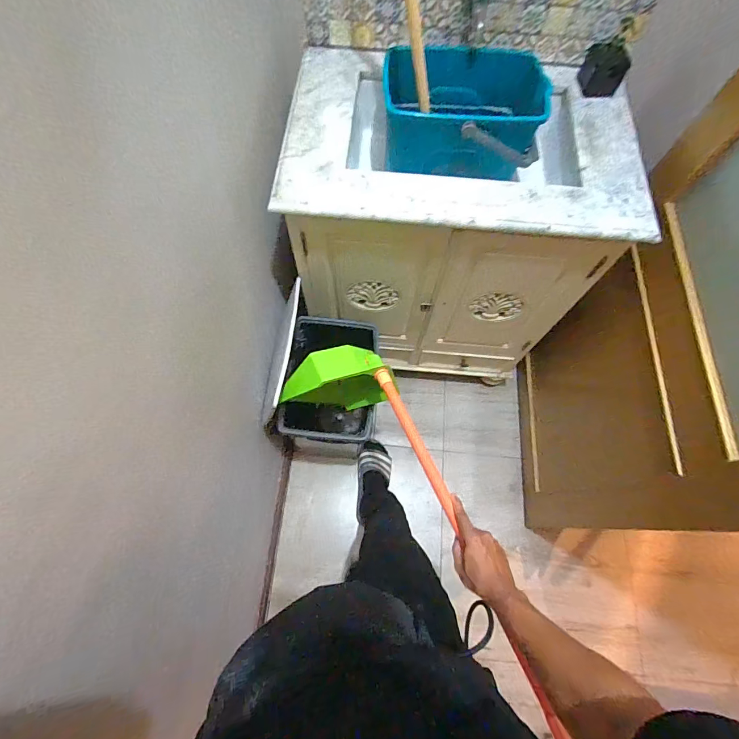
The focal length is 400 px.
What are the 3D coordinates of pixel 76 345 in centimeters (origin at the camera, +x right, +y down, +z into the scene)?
(-29.3, -2.4, 39.5)

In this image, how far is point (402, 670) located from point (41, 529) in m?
0.360

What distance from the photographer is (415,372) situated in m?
1.424

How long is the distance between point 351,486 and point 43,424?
3.421ft

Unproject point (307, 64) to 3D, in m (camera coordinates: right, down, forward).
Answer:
(-0.132, -0.656, 0.849)

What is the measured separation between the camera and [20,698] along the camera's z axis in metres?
0.314

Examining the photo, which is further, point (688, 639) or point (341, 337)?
point (688, 639)

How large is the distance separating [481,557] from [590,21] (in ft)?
3.353

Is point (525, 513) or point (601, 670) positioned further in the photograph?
point (525, 513)

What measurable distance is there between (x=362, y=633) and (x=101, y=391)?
14.84 inches

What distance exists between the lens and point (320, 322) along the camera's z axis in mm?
1078

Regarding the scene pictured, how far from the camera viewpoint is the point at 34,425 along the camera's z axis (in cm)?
34.2

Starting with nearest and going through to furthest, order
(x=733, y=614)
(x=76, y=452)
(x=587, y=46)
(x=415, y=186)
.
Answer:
1. (x=76, y=452)
2. (x=415, y=186)
3. (x=587, y=46)
4. (x=733, y=614)

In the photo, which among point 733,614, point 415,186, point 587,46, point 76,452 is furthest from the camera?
point 733,614

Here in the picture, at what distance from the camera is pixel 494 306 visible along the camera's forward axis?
0.978m

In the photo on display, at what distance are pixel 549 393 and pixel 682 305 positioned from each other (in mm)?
541

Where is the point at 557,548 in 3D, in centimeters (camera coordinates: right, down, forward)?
(61.5, 58.8, 129.6)

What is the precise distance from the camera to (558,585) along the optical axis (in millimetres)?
1297

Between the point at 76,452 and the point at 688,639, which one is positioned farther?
the point at 688,639

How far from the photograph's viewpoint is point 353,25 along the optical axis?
32.58 inches

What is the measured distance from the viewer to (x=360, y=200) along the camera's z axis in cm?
72.6

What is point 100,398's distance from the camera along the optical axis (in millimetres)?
422
